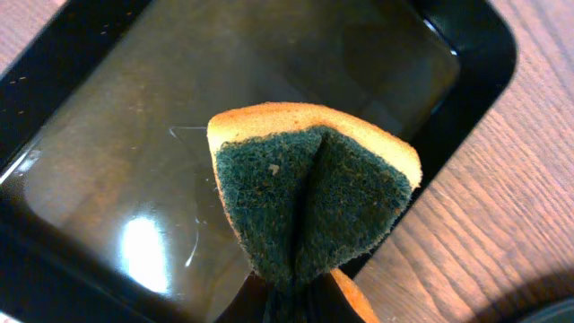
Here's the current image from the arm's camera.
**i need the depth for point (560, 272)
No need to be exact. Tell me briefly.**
It's 24 cm away.

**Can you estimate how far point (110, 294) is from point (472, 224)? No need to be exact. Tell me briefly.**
It's about 25 cm.

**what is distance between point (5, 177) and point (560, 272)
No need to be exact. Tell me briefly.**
About 39 cm, straight-line.

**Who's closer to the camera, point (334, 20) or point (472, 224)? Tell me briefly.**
Point (334, 20) is the nearer one.

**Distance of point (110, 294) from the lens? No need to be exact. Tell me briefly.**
Somewhere near 17 cm.

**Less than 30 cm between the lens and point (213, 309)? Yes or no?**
Yes

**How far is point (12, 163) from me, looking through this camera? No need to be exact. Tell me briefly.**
Roughly 15 cm from the viewpoint.

